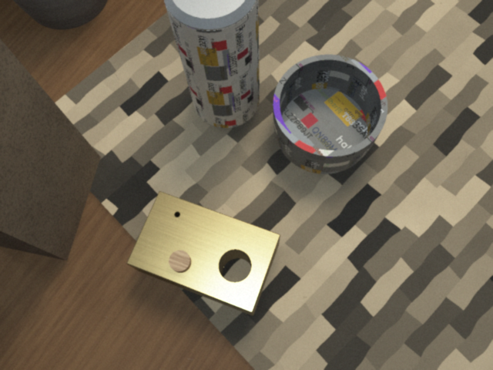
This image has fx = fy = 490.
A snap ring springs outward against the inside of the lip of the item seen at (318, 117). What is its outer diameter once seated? ~7 centimeters.
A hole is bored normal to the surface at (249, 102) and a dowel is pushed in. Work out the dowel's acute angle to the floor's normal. ~90°.
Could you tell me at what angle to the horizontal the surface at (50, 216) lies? ~90°.
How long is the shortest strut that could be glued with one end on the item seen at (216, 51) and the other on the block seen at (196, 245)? ~7 centimeters.
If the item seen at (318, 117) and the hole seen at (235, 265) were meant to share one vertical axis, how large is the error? ~13 centimeters.
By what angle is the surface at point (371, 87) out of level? ~88°.
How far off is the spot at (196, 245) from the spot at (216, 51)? ~13 centimeters.
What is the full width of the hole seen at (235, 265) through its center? ~2 centimeters.
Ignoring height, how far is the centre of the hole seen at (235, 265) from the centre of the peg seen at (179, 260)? ~4 centimeters.
